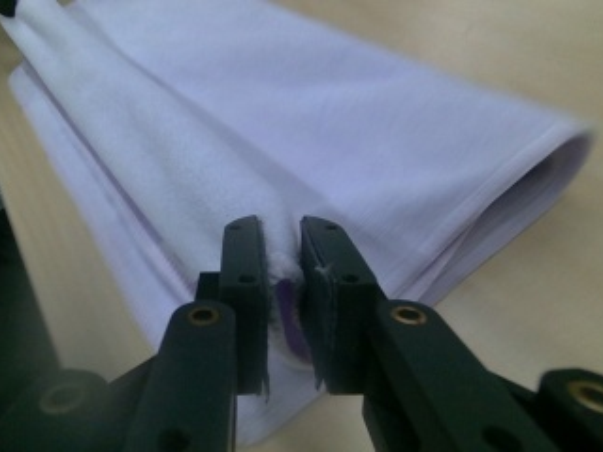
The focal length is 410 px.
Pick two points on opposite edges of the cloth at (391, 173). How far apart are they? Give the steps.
Real size ≈ 25.6 cm
Endpoints: (59, 173), (575, 173)
Size in pixels = 575 - 59 = 516 px
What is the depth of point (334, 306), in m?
0.074
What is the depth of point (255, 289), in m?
0.075
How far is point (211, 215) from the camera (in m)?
0.142
